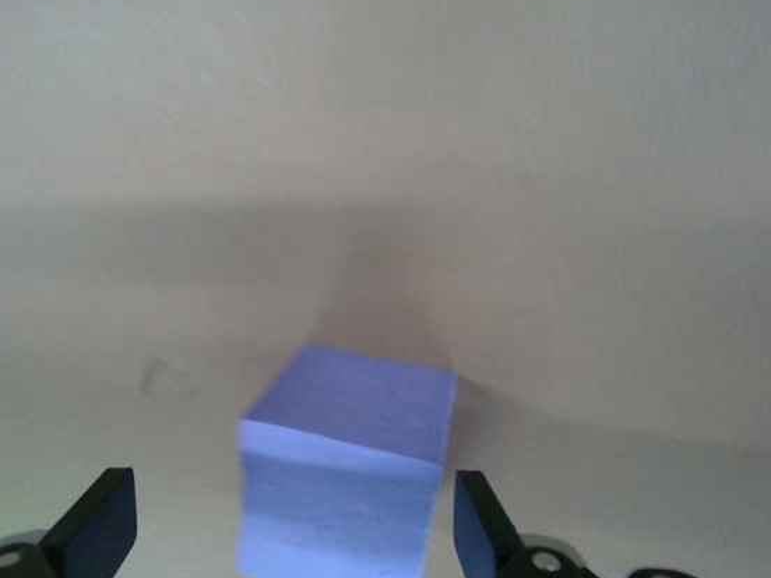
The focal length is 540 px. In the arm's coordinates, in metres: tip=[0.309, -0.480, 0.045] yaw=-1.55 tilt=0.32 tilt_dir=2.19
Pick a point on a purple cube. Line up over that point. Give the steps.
Purple cube: at (345, 492)
Going straight down, the gripper lands at: (294, 500)
Error right in the picture ≈ 0.018 m
Error up in the picture ≈ 0.011 m
Picture right, in the arm's axes = (cos(yaw), sin(yaw)) = (cos(-1.55), sin(-1.55)) = (0.021, -1.000)
Picture up, in the arm's axes = (-sin(yaw), cos(yaw)) = (1.000, 0.021)
Move = error right * picture right + error up * picture up = 0.018 * (0.021, -1.000) + 0.011 * (1.000, 0.021) = (0.011, -0.018) m
Goal = tip + move = (0.309, -0.480) + (0.011, -0.018) = (0.320, -0.498) m
Length of the move = sqrt(0.011^2 + (-0.018)^2) = 0.021 m
Lined up before the move (within 0.02 m)? 0.021 >= 0.02, so no
